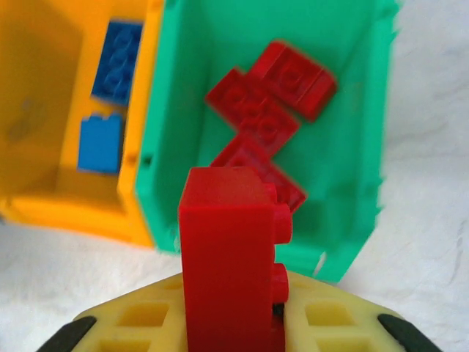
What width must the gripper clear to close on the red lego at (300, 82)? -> 35 millimeters
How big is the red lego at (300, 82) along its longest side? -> 59 millimeters
